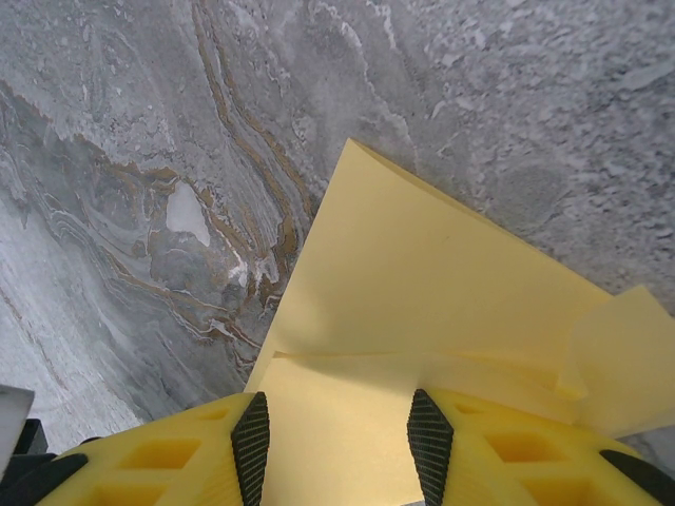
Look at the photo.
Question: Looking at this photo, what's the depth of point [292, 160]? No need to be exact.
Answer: I'd say 10 centimeters.

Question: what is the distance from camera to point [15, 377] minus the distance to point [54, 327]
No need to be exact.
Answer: Just about 6 centimeters.

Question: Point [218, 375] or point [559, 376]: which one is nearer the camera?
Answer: Looks like point [559, 376].

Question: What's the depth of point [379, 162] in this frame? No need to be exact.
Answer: Point [379, 162] sits about 9 centimeters away.

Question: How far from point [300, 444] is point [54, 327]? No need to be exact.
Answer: That's roughly 17 centimeters.

